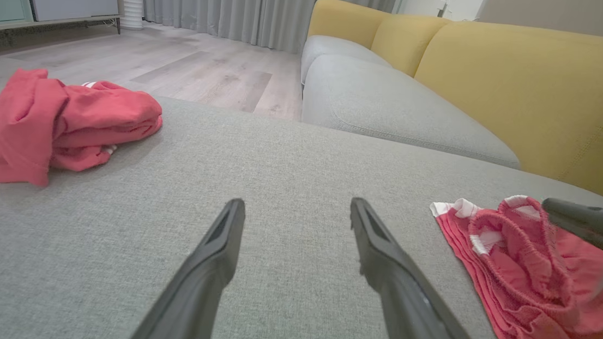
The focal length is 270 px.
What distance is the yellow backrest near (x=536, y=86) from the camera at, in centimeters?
77.8 cm.
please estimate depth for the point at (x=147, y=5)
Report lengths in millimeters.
3353 mm.
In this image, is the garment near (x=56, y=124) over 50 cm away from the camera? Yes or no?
No.
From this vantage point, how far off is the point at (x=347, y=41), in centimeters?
248.5 cm.
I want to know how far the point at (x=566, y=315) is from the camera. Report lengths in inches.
6.7 in.
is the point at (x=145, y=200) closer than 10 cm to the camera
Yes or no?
No.
